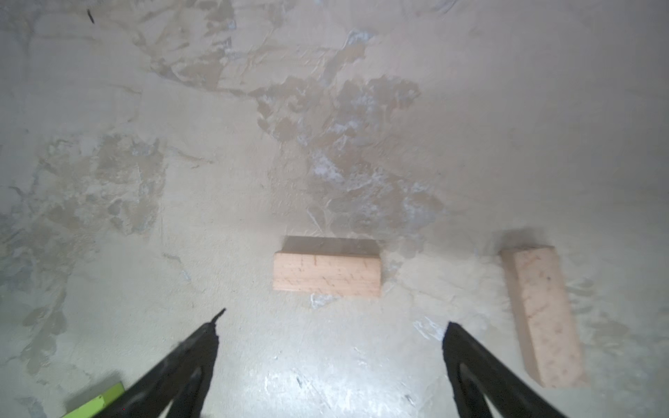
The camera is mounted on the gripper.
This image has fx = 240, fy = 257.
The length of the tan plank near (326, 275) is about 7.4 centimeters.
